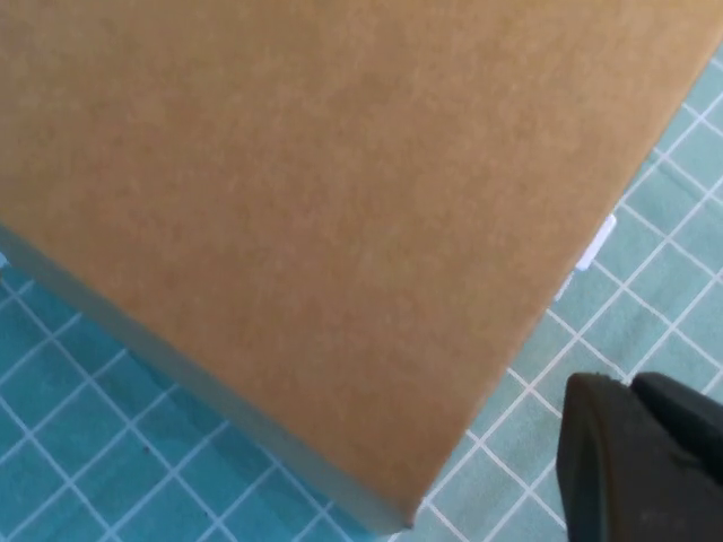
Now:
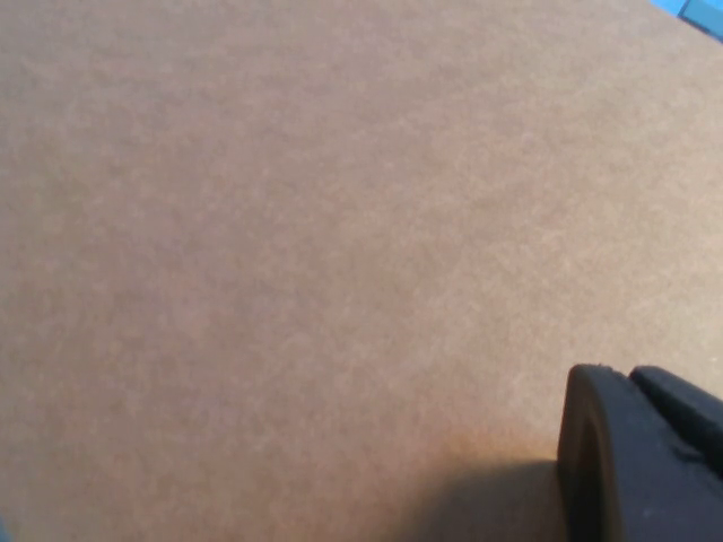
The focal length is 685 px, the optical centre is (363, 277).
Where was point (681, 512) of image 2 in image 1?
on the gripper
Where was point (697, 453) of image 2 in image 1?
on the gripper
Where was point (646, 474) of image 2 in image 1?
on the gripper
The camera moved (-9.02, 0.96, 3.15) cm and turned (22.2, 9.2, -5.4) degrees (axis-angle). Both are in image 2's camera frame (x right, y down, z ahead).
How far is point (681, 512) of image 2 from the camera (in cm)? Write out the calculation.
In image 1: it moves with the camera, so can't triangulate
Estimated depth ≈ 7.8 cm
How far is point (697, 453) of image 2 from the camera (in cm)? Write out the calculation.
In image 1: it moves with the camera, so can't triangulate
Estimated depth ≈ 9.1 cm
